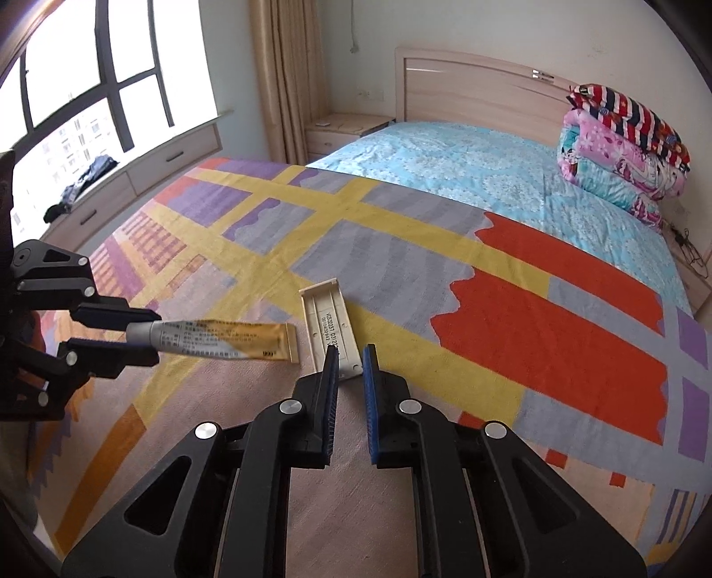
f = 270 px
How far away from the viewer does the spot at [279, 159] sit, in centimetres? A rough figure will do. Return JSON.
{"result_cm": 157}
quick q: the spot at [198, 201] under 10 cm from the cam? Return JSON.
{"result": false}
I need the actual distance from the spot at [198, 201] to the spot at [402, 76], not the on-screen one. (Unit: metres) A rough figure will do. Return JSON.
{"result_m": 1.69}
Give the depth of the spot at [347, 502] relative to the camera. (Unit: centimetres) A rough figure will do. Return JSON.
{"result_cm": 9}
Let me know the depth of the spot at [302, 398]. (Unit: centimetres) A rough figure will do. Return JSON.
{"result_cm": 8}
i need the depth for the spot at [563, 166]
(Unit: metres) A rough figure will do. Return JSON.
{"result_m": 0.90}
